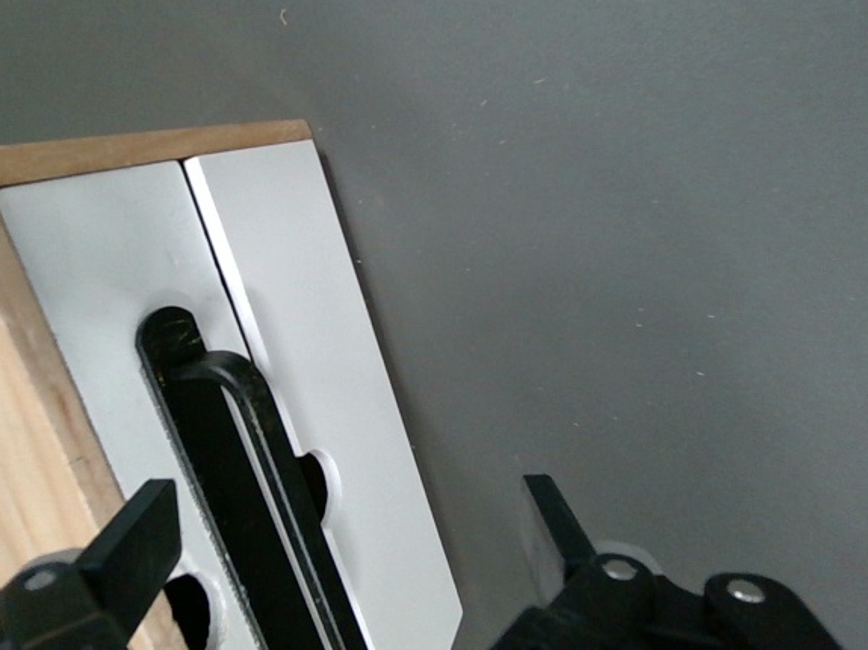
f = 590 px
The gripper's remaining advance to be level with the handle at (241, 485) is 6.4 cm.
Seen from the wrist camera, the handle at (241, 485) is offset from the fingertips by 4.8 cm left.
